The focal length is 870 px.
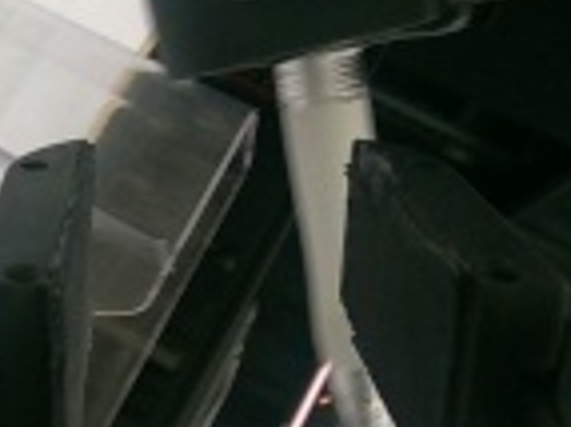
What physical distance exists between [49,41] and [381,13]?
0.510ft

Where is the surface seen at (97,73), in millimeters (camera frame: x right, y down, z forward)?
(-51, -38, 230)

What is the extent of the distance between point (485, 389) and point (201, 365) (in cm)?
150.2

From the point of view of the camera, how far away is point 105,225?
219mm

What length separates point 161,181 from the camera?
0.731 ft

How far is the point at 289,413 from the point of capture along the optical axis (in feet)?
6.440

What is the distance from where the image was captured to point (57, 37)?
232mm

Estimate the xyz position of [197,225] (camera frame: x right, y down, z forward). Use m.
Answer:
(-0.023, 0.003, 0.224)

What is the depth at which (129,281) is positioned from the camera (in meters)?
0.216

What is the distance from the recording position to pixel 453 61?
1.563m

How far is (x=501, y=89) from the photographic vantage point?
156.4cm

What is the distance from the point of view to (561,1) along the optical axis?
5.144 ft

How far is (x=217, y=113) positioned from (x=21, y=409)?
0.531ft

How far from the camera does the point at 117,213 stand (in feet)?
0.722

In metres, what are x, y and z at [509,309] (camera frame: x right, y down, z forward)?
(0.018, 0.008, 0.075)

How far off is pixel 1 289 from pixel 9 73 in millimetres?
172
